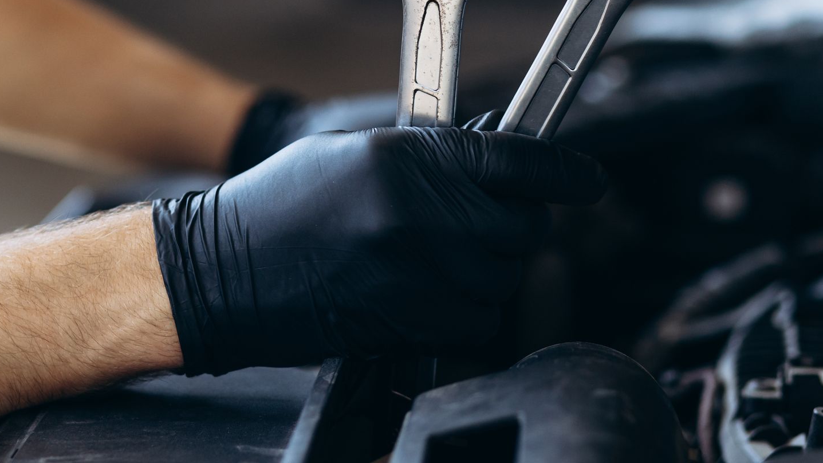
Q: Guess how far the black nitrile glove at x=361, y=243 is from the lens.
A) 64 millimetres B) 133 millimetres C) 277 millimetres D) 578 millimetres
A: D) 578 millimetres
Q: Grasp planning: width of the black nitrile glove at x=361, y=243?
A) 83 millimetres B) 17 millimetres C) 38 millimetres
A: A) 83 millimetres
